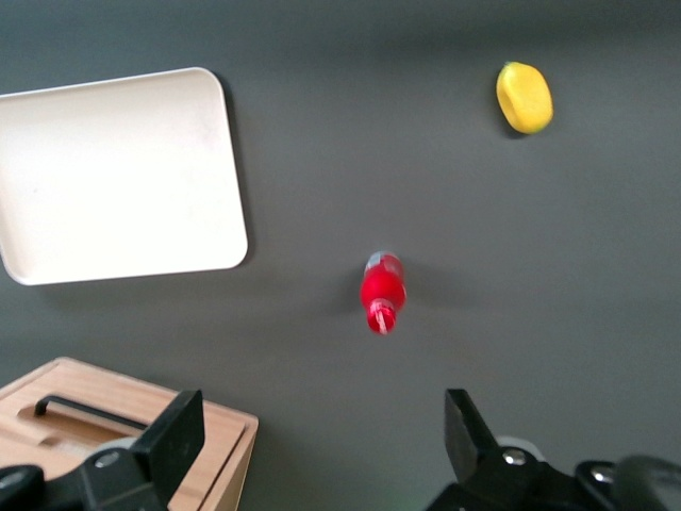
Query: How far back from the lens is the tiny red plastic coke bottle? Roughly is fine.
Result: The tiny red plastic coke bottle sits 43 cm from the camera.
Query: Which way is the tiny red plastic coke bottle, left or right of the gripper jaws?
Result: The side of the gripper that the tiny red plastic coke bottle is on is the right.
